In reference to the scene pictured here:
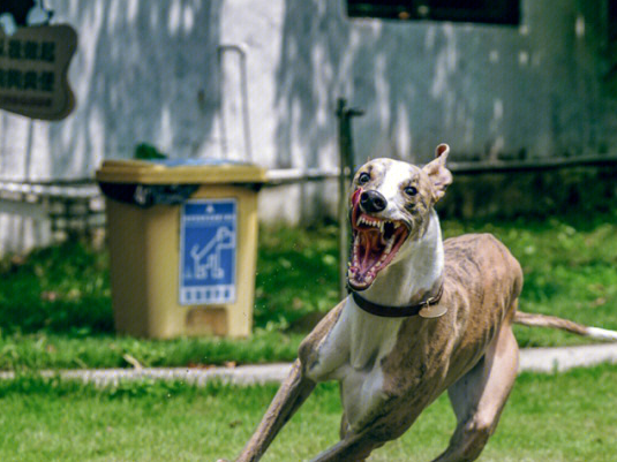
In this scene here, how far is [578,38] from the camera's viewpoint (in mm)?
34566

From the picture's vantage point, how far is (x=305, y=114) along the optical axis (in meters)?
29.4

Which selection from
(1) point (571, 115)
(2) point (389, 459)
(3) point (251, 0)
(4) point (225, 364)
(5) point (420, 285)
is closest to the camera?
(5) point (420, 285)

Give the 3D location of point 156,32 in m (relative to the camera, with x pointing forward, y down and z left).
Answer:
(26.89, -1.75, 1.34)

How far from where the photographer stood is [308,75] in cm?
2932

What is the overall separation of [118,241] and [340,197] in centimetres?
157

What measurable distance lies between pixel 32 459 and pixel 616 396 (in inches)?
179

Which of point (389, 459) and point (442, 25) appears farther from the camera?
point (442, 25)

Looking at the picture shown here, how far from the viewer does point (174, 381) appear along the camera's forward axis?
16.9 metres

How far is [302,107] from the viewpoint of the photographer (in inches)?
1153

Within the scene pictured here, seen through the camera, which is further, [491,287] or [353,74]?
[353,74]

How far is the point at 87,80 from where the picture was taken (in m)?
26.1

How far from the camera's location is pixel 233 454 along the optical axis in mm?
14002

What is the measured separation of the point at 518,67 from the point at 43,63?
48.3ft

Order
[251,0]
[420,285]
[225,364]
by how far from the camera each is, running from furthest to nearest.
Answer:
[251,0], [225,364], [420,285]

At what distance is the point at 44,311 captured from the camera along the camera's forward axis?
69.7ft

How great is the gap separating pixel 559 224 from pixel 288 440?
57.3 feet

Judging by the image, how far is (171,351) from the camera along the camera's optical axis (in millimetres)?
18151

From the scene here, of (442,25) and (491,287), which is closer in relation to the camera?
(491,287)

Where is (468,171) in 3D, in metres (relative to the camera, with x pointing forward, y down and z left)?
(32.14, -0.63, -1.69)

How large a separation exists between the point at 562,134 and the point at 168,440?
791 inches

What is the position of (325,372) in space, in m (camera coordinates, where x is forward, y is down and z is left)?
(10.35, 0.48, -0.06)

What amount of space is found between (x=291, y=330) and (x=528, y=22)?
13.7 metres
